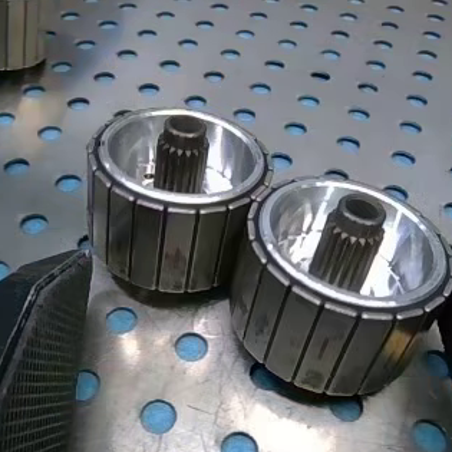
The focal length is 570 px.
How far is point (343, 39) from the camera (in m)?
0.20
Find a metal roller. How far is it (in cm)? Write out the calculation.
Pixel: (167, 240)
Edge pixels: (179, 109), (179, 292)
Size in pixels = 292 - 109 = 183 px
Actual size ≈ 3.5 cm
Distance = focal length · actual size / size in pixels = 570 · 3.5 / 183 = 10.9 cm
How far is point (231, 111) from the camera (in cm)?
16.2
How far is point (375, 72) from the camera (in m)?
0.18
